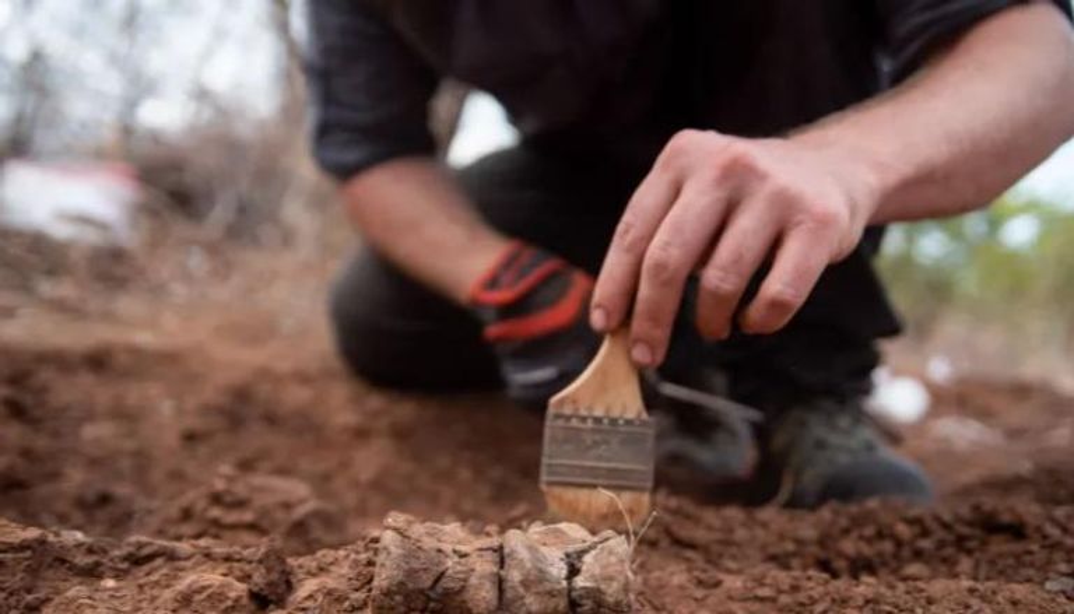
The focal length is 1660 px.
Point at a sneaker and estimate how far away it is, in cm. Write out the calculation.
Position in the image: (835, 459)
Opposite edges: (762, 444), (927, 479)
Apparent size = √((927 - 762)² + (479 - 444)²) = 169 px
Actual size ≈ 11.0 cm
Depth = focal length × actual size / apparent size = 1660 × 11.0 / 169 = 108.0 cm
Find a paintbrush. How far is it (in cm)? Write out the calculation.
Position in the image: (600, 444)
Opposite edges: (593, 529), (609, 334)
Apparent size = √((609 - 593)² + (529 - 334)²) = 196 px
Actual size ≈ 9.6 cm
Depth = focal length × actual size / apparent size = 1660 × 9.6 / 196 = 81.3 cm
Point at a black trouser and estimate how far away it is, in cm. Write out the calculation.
Position in the image: (583, 232)
Opposite edges: (344, 270), (894, 320)
Apparent size = √((894 - 344)² + (320 - 270)²) = 552 px
Actual size ≈ 40.6 cm
Depth = focal length × actual size / apparent size = 1660 × 40.6 / 552 = 122.1 cm
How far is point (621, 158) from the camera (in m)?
1.145
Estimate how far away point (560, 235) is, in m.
1.218
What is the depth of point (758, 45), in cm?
105.7
